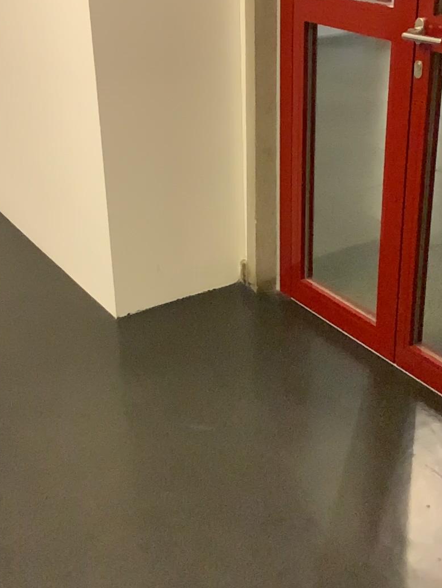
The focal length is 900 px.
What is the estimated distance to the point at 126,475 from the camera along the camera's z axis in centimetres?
241

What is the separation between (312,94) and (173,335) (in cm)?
94

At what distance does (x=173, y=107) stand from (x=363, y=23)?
73 cm

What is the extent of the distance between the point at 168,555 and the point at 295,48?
5.20ft

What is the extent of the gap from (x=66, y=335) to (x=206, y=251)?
1.96 feet

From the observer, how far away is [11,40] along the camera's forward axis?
3379 millimetres

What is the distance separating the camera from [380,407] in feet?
8.71

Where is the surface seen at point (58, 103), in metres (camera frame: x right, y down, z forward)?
(-0.56, -0.66, 3.09)

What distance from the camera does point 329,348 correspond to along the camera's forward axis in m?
2.96

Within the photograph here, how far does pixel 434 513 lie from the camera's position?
2235 millimetres

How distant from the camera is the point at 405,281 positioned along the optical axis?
2.72 m

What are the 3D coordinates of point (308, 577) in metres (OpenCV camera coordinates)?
(0.20, 0.64, 2.06)

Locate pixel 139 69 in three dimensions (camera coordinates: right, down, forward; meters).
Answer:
(-0.26, -0.72, 2.86)

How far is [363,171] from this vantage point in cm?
358

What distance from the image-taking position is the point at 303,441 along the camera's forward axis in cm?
252

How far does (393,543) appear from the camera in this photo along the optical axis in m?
2.15
